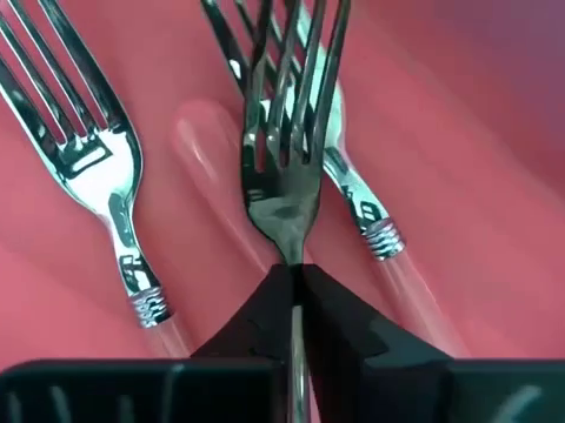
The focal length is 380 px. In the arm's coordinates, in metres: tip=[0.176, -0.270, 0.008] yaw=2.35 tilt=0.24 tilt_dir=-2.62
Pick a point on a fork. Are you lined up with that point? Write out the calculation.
Fork: at (290, 176)
Where the gripper would land: (297, 271)
Offset right in the image ~ -0.004 m
Offset up in the image ~ 0.029 m
Image right, in the arm's axes = (cos(yaw), sin(yaw)) = (cos(2.35), sin(2.35)) = (-0.703, 0.711)
Image up, in the arm's axes = (-sin(yaw), cos(yaw)) = (-0.711, -0.703)
Move = offset right * image right + offset up * image up = -0.004 * (-0.703, 0.711) + 0.029 * (-0.711, -0.703) = (-0.018, -0.023) m
Target = tip + move = (0.176, -0.270) + (-0.018, -0.023) = (0.158, -0.293) m
Distance to move = sqrt((-0.018)**2 + (-0.023)**2) = 0.029 m
Lined up (within 0.02 m)? 0.029 >= 0.02, so no
